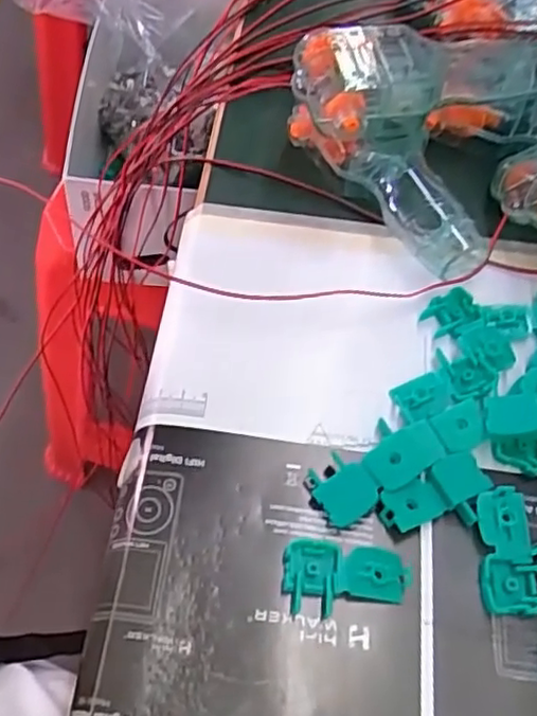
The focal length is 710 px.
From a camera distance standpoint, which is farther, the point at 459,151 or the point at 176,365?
the point at 459,151

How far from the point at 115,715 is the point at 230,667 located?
40 millimetres

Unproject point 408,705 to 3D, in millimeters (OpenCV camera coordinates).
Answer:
(46, 115, 238)

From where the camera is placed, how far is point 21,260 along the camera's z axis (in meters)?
1.141

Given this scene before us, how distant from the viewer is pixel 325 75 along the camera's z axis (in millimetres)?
322

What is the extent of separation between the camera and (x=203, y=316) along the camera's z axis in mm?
309

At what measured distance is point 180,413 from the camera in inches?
11.29

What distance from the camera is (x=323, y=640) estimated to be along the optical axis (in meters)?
0.247

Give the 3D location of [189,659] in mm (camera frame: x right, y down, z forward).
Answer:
(-27, 102, 241)

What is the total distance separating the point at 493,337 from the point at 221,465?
129 mm

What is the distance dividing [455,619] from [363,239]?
0.568 feet

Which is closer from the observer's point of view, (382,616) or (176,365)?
(382,616)

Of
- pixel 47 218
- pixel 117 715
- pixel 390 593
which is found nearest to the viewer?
pixel 117 715

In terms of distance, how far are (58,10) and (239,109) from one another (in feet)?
0.909

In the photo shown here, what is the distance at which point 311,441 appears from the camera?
0.941ft

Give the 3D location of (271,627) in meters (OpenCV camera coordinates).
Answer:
(0.001, 0.094, 0.248)

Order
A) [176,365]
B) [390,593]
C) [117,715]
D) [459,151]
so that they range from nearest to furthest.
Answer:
[117,715], [390,593], [176,365], [459,151]

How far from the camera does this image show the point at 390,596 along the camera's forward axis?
254 millimetres

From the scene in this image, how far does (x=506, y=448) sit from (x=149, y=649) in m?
0.154

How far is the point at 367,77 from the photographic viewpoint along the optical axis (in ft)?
1.053

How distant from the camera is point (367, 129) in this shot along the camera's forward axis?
1.061 ft

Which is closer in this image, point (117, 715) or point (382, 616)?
point (117, 715)

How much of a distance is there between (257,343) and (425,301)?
0.077 m
